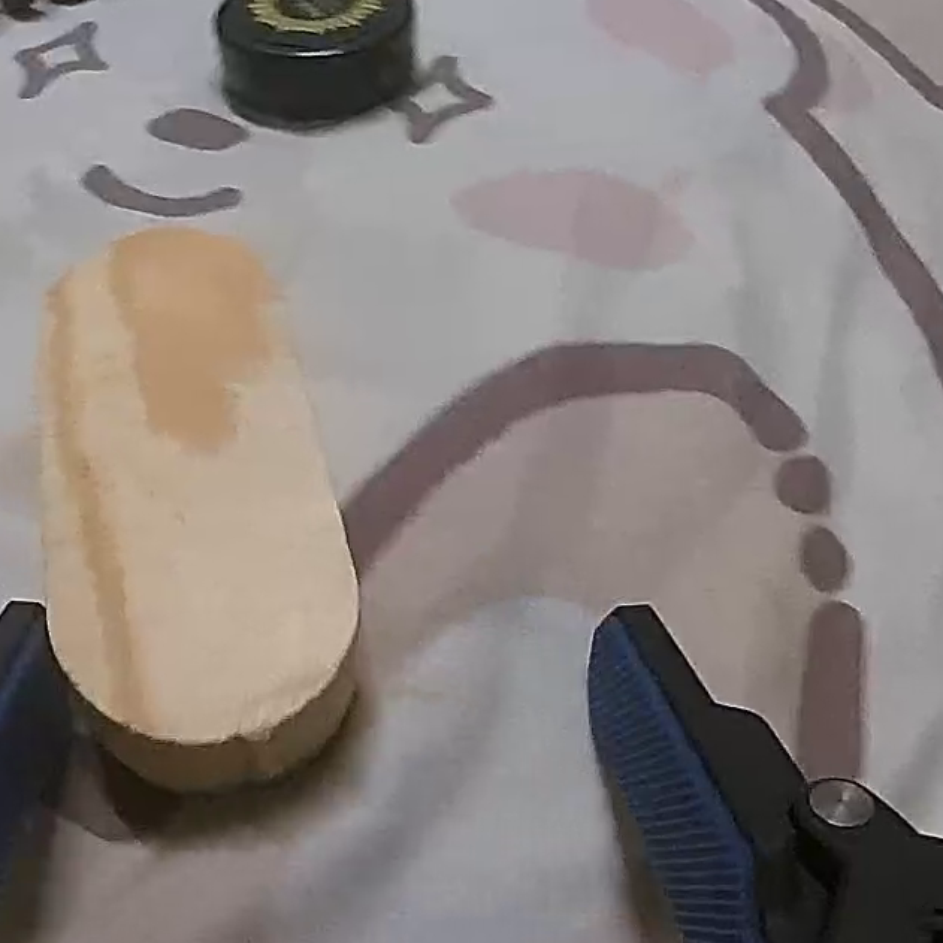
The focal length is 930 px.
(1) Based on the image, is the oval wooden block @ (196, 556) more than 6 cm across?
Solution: No
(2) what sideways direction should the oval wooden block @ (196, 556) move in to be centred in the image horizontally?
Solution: right
